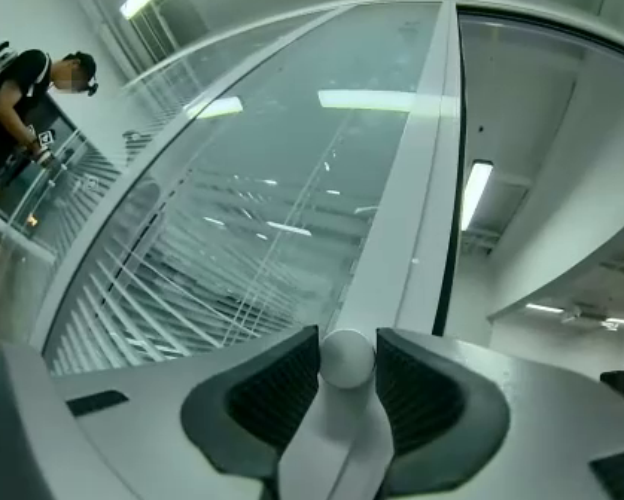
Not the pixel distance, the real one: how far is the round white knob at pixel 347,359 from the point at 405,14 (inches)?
~35.0 inches
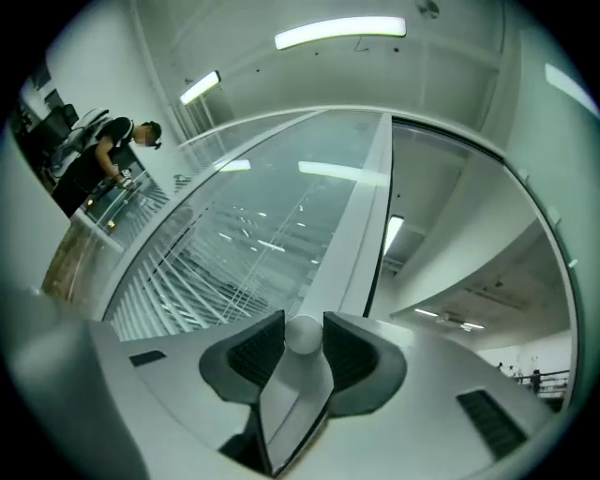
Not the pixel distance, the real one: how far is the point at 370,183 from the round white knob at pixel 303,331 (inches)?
~8.5 inches
